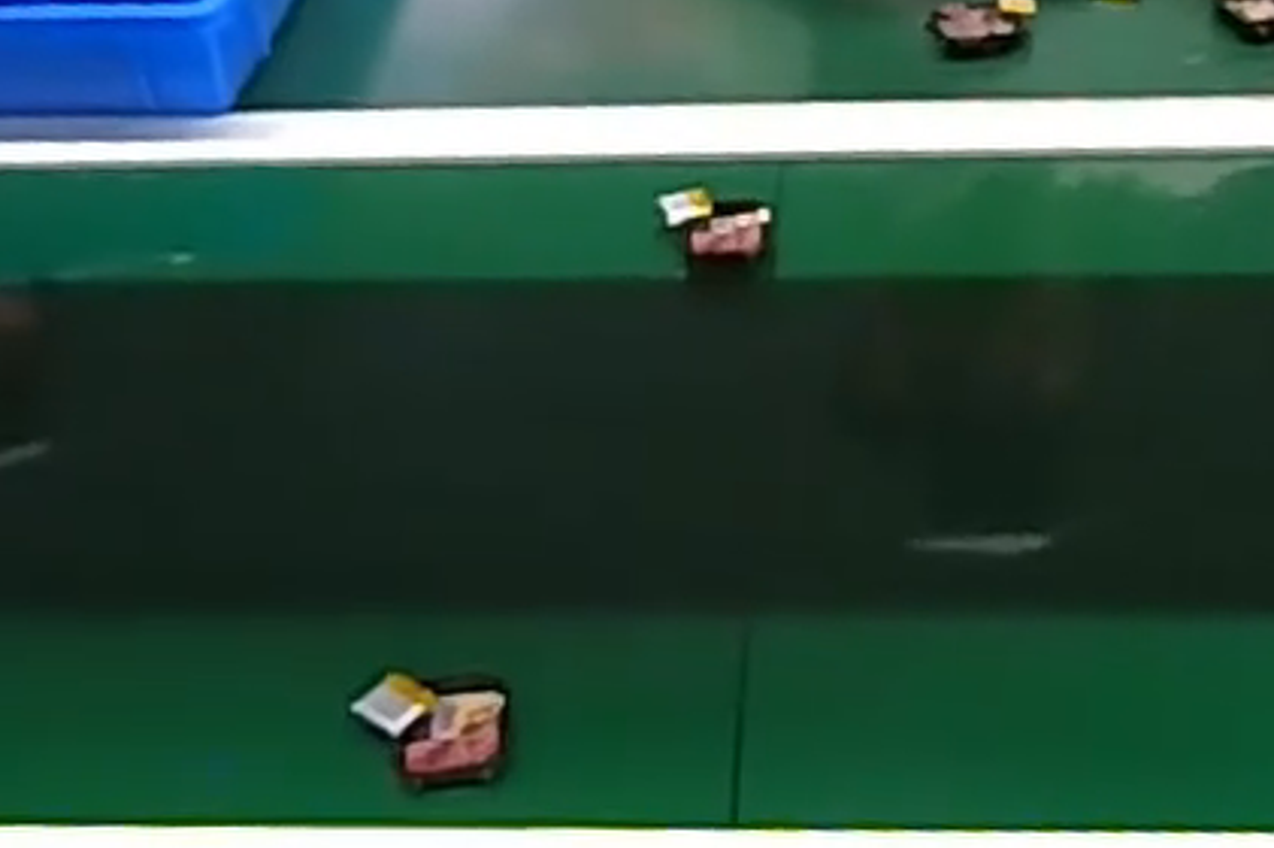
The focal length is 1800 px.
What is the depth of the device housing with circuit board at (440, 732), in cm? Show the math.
Edges: (350, 714), (510, 714)
True size ≈ 5.4 cm
Apparent size = 510 - 350 = 160 px
Depth = focal length * true size / apparent size = 1800 * 5.4 / 160 = 60.8 cm
